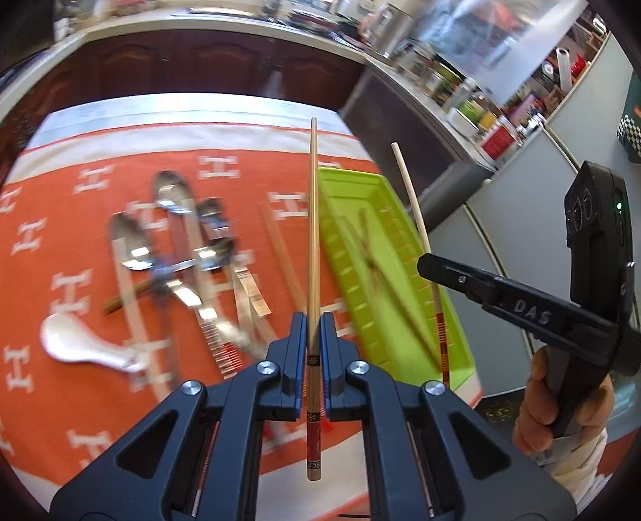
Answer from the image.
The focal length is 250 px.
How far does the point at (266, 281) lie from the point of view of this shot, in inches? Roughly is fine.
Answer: 10 in or so.
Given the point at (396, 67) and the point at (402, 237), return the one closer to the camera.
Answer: Pretty sure it's the point at (402, 237).
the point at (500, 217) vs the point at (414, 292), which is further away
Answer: My answer is the point at (500, 217).
